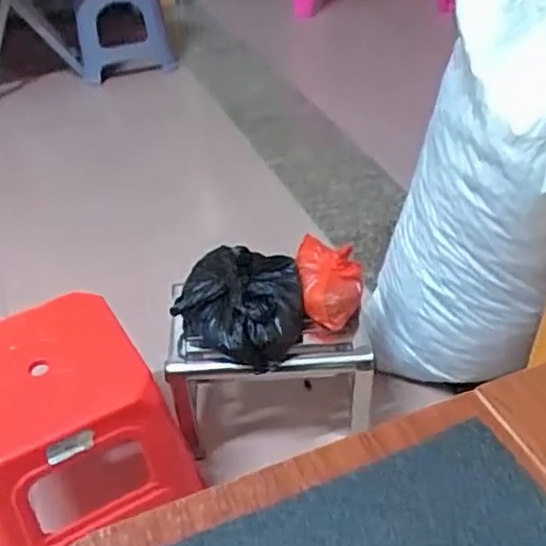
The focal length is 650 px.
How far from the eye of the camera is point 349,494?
1.205 feet

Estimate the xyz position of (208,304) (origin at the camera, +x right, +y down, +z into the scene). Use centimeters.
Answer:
(-9.3, 4.5, 92.1)

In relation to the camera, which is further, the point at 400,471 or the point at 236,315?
the point at 236,315

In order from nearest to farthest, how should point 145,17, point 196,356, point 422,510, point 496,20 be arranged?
point 422,510, point 496,20, point 196,356, point 145,17

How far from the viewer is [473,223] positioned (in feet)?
2.640

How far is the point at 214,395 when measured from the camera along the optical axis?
1.146m

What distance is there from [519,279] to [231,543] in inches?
23.56

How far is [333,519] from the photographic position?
0.355 m

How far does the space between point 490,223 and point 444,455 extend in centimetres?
45.6

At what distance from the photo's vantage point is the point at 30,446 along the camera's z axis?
0.744 metres

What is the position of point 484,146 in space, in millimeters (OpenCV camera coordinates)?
(230, -137, 730)

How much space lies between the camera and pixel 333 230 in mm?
1520

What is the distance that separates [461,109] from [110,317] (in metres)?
0.524

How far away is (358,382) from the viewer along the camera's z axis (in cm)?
91.1

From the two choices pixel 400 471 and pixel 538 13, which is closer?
pixel 400 471

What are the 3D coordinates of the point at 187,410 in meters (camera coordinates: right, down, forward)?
(-0.128, 0.206, 0.954)

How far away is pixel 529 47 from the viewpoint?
72.4cm

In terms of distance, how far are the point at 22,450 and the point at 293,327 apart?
386mm

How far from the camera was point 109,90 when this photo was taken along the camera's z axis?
2611 millimetres

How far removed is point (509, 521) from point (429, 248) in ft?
1.878

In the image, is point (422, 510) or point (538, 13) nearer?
point (422, 510)

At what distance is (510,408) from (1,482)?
575 millimetres

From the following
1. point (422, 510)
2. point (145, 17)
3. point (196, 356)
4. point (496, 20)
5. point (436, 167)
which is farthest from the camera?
point (145, 17)
